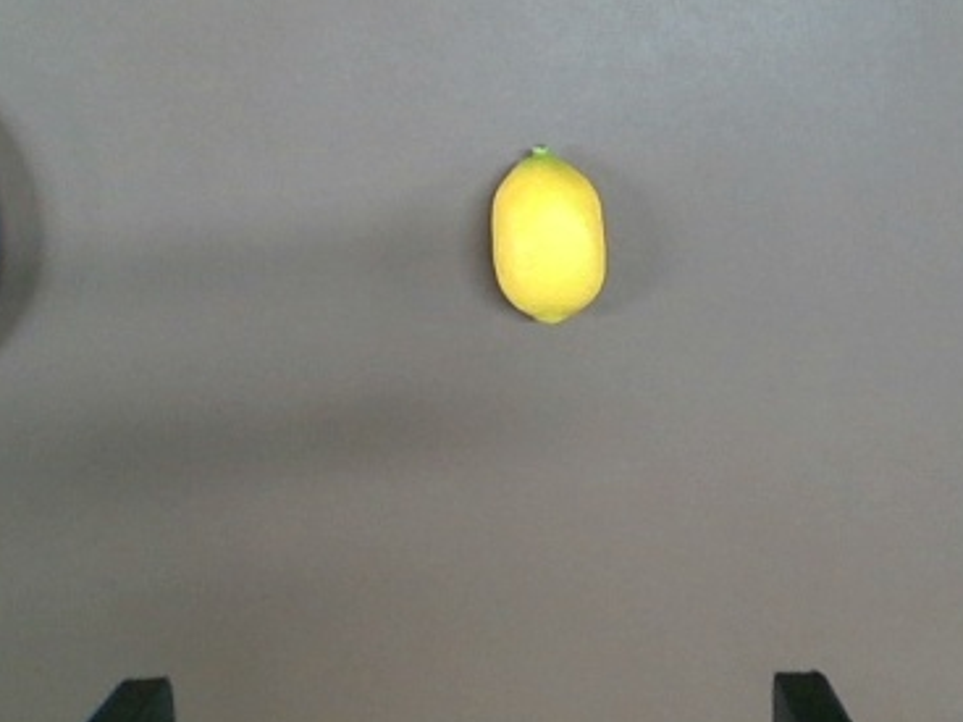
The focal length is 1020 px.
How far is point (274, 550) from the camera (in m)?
0.606
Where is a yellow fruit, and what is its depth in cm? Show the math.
Location: (547, 208)
Opposite edges: (548, 153), (548, 321)
Span in pixels = 321 − 153 = 168 px
True span ≈ 8.8 cm
Depth = focal length × true span ÷ span in pixels = 1020 × 8.8 ÷ 168 = 53.4 cm
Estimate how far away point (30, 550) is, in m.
0.604
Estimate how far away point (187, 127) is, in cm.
55.8
